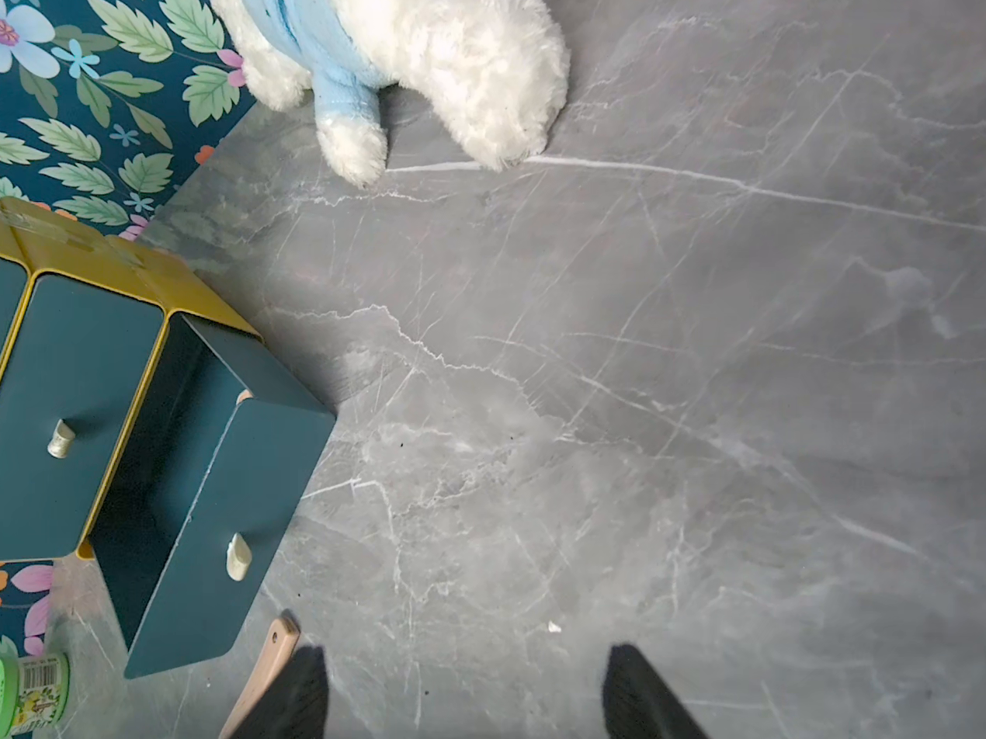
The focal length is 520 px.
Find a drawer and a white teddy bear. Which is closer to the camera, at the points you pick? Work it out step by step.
Drawer: at (87, 335), depth ~ 32.6 cm
White teddy bear: at (351, 8), depth ~ 27.8 cm
Comparison: 27.8 < 32.6
Closer to the camera: white teddy bear
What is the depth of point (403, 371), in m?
0.318
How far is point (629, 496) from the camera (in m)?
0.219
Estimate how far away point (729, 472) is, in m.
0.198
